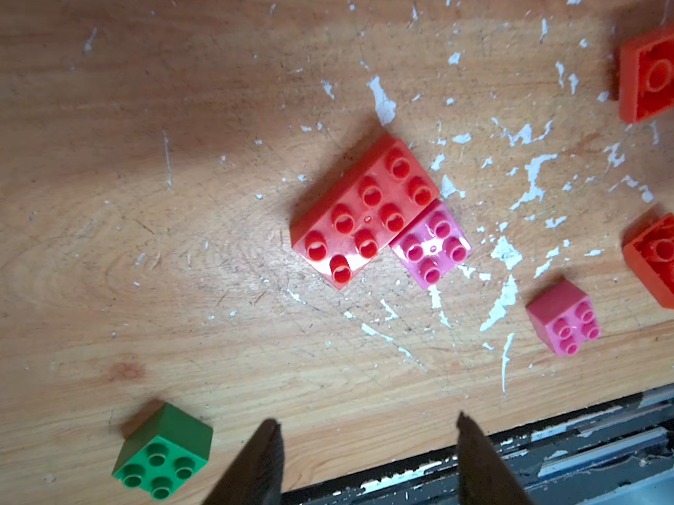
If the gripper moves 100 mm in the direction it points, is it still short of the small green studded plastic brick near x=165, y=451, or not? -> no
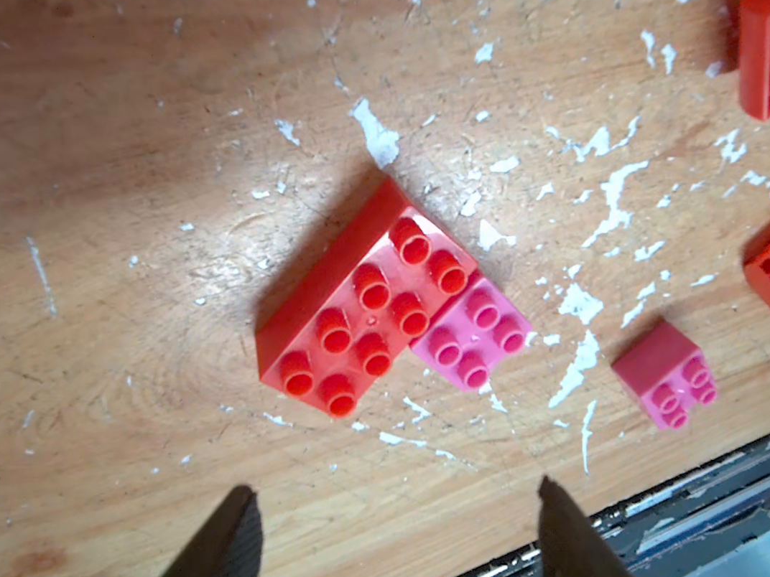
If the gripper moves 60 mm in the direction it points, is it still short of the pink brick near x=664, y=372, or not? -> yes
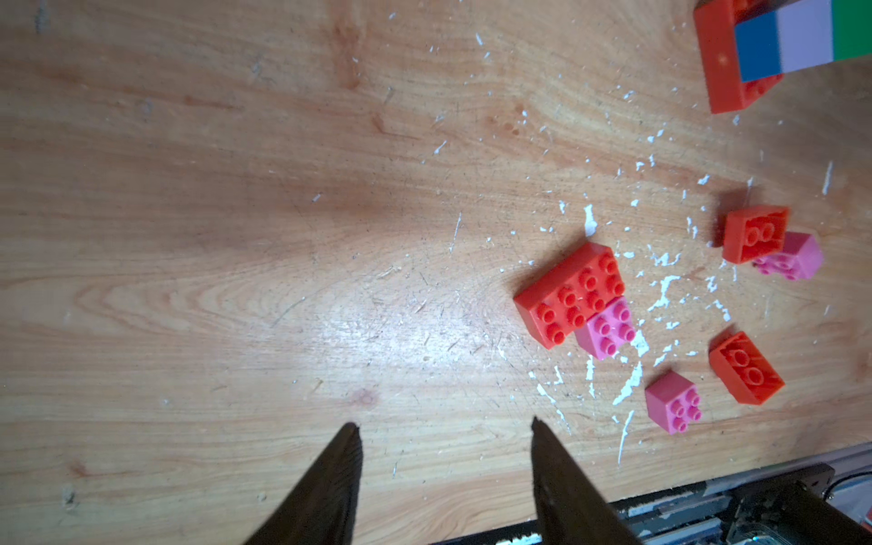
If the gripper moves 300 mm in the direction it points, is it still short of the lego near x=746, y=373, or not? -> no
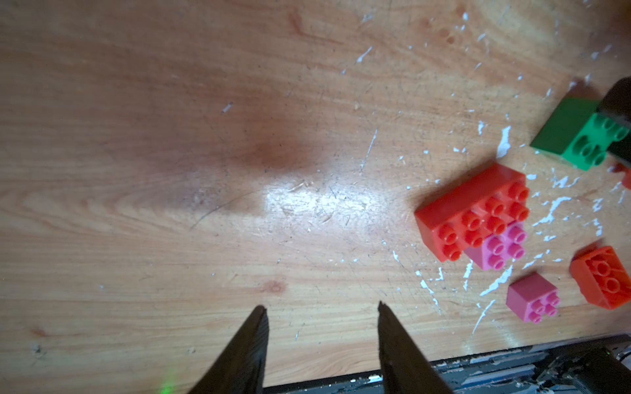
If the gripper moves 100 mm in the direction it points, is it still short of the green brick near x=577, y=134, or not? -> no
